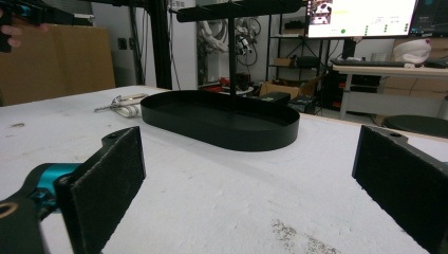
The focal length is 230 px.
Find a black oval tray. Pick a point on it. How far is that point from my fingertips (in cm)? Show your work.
Where the fingertips would meet: pixel (241, 144), depth ≈ 11.2 cm
Black oval tray: pixel (222, 133), depth ≈ 29.8 cm
Forward = object depth − fingertip depth = 29.8 − 11.2 = 18.6 cm
Right of the fingertips ≈ -1.0 cm
Down from the fingertips ≈ 0.0 cm
Straight-line distance = √(forward² + right² + down²) = √(18.6² + (-1.0)² + 0.0²) = 18.6 cm
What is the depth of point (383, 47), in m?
2.451
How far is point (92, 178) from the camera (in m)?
0.062
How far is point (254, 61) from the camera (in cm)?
320.5
